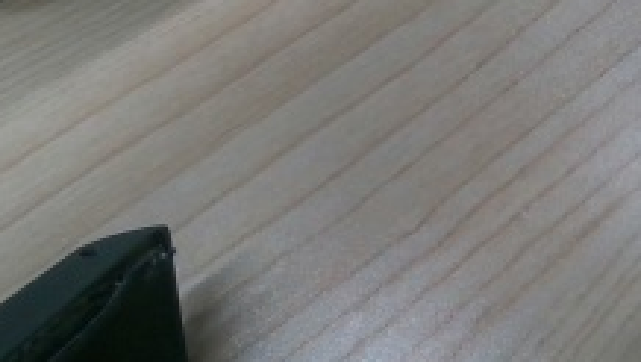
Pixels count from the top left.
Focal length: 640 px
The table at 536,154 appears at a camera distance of 10.8 cm.
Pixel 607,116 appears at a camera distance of 11.0 cm.
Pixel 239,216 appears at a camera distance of 11.2 cm.
